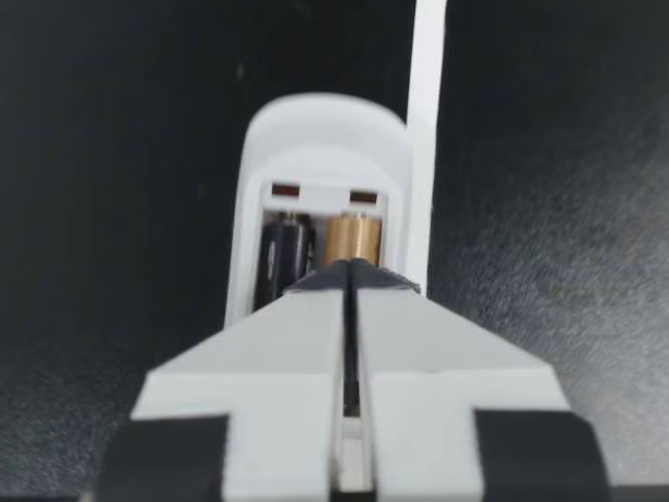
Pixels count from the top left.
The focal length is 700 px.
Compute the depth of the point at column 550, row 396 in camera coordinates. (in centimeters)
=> 6.3 cm
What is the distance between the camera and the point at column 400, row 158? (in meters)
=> 0.191 m
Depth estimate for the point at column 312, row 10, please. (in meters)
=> 0.213 m
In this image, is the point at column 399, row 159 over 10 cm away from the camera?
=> yes
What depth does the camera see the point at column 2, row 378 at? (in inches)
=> 7.9 in
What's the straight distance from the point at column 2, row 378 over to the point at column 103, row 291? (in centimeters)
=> 3.7 cm
